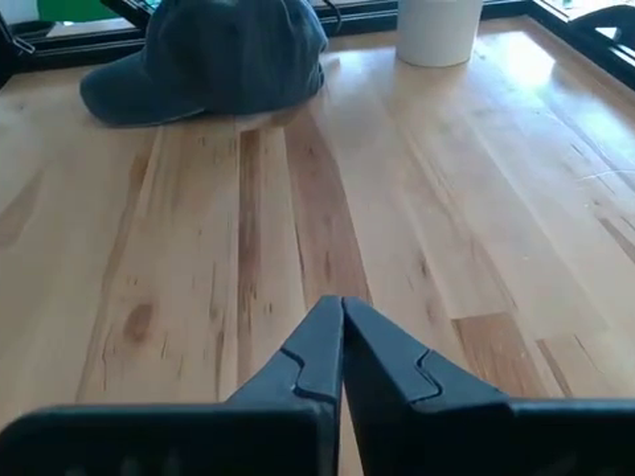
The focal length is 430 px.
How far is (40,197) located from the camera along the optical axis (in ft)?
1.197

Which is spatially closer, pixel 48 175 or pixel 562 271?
pixel 562 271

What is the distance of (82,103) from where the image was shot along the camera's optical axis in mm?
485

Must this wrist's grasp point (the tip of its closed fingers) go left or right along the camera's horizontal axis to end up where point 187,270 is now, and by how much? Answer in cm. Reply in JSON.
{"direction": "left", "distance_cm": 9.8}

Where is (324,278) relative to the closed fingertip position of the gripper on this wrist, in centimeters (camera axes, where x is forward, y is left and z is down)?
(17.7, 0.3, 0.8)

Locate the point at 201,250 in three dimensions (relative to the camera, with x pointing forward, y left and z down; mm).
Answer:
(310, 84, 9)

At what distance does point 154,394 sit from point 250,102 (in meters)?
0.294

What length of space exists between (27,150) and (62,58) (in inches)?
8.26

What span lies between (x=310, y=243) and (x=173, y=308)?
103mm

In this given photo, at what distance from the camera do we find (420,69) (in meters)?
0.499

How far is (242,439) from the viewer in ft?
0.113

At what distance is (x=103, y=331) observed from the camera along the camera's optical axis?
0.869 ft

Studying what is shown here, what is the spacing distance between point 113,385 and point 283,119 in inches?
11.63

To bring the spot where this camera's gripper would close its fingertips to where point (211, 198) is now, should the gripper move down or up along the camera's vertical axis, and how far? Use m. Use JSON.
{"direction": "up", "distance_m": 0.051}

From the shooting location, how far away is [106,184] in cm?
37.4

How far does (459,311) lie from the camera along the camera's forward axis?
0.263 m

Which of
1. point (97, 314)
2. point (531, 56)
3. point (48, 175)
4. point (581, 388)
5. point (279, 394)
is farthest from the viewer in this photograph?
point (531, 56)

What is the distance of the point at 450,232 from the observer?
31.0 centimetres

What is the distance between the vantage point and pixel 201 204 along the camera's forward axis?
34.7cm

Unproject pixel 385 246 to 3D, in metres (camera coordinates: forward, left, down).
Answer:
(0.304, -0.048, 0.006)

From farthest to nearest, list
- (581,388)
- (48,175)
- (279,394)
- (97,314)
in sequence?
(48,175) → (97,314) → (581,388) → (279,394)

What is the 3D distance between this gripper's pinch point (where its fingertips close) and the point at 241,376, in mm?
151

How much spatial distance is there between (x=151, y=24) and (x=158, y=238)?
0.225 meters

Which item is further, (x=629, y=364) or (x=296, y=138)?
(x=296, y=138)

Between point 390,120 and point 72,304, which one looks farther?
point 390,120

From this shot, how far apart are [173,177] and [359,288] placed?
0.201 metres

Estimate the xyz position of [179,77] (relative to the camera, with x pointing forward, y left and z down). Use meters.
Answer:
(0.411, 0.133, -0.155)
